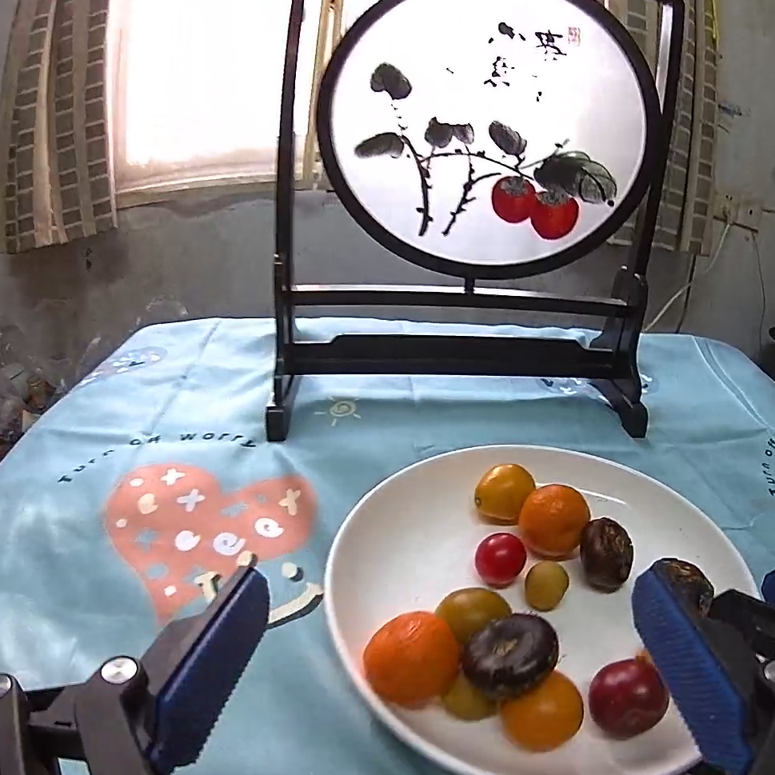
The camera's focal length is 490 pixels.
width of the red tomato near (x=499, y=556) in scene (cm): 3.1
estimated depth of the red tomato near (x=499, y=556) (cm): 28.0
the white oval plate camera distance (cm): 29.7
